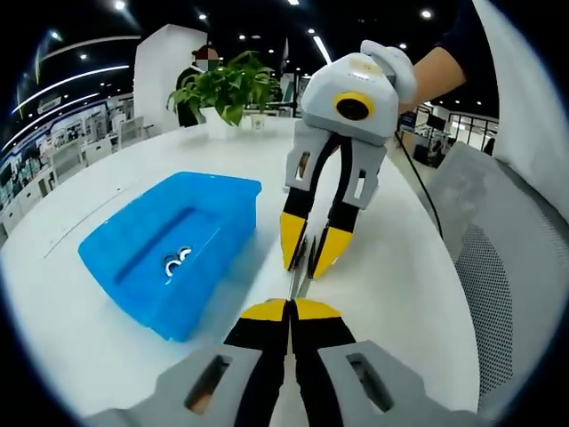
> Depth to the spot at (297, 283), please.
It's about 15.3 cm away.
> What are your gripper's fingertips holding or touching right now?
A thin metal tool
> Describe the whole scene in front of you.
On a white table, my yellow-tipped gripper and another one like it, held by a person's gloved hand, meet at a thin metal tool. To the left is a blue plastic bin with a couple of small ring-shaped items inside. A leafy green plant in a white pot stands at the back of the table, with a large, brightly lit indoor space beyond.
> If I'm looking through this camera, how far away is pixel (281, 274)?
16.0 cm from the camera.
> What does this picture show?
Two yellow-tipped grippers meet at a thin metal tool over a white table, beside a blue bin and with a potted plant behind.
